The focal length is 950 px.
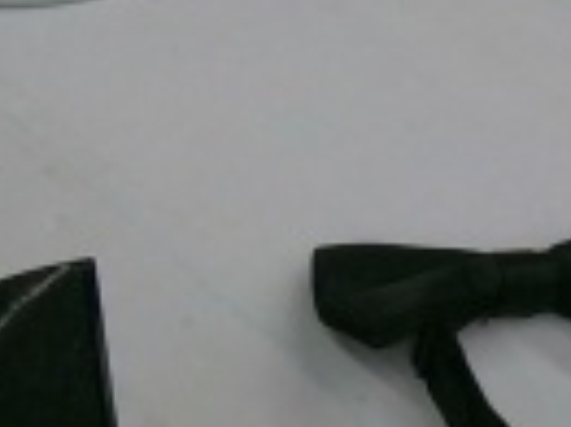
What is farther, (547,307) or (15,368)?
(547,307)

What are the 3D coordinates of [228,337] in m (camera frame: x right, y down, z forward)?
(-0.013, 0.031, 0.243)

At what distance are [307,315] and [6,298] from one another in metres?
0.17

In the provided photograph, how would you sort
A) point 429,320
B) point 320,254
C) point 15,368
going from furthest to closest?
1. point 320,254
2. point 429,320
3. point 15,368

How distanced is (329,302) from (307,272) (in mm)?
28

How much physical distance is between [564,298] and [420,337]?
0.04 metres

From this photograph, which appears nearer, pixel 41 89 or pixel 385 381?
pixel 385 381

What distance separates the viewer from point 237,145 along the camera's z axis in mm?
294

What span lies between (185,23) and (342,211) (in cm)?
10.5

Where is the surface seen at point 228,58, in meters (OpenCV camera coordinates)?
(-0.017, -0.051, 0.324)

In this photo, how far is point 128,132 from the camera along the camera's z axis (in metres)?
0.30

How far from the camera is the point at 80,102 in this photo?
31.0 cm

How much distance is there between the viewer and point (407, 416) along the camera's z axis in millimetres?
224

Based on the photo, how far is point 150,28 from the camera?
33.6 cm

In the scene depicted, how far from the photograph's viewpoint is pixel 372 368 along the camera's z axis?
23.4 cm

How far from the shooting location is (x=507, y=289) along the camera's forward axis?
23.3 cm

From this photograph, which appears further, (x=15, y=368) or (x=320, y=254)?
(x=320, y=254)

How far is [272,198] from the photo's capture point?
0.910 feet

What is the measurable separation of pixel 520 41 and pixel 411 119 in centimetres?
5.9

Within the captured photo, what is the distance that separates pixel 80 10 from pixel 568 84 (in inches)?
6.67

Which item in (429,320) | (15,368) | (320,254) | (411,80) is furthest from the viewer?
(411,80)

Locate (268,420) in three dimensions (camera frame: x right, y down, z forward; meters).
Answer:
(-0.003, 0.049, 0.225)

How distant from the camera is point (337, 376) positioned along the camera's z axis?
233 mm
